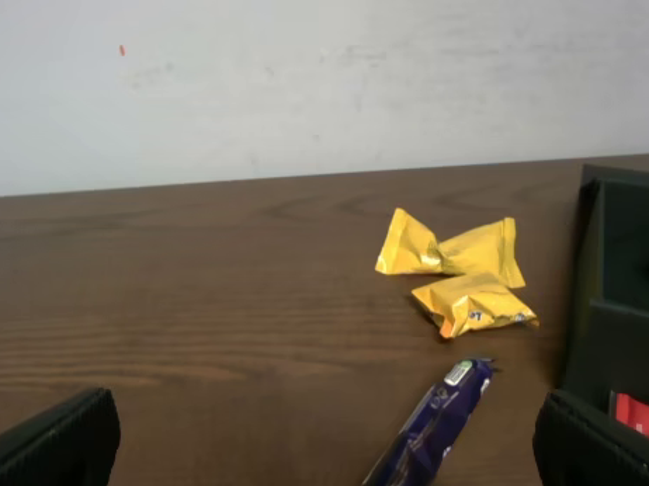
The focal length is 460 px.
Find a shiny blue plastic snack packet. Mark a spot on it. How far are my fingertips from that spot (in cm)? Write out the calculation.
Where the fingertips would meet: pixel (316, 415), depth ~ 9.5 cm
Shiny blue plastic snack packet: pixel (401, 476), depth ~ 21.5 cm
Forward = object depth - fingertip depth = 21.5 - 9.5 = 12.0 cm
Right of the fingertips ~ 3.9 cm
Down from the fingertips ~ 7.2 cm
Straight-line distance = sqrt(forward**2 + right**2 + down**2) = sqrt(12.0**2 + 3.9**2 + 7.2**2) = 14.5 cm
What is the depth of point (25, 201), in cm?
57.6
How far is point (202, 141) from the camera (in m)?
0.58
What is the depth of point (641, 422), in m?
0.25
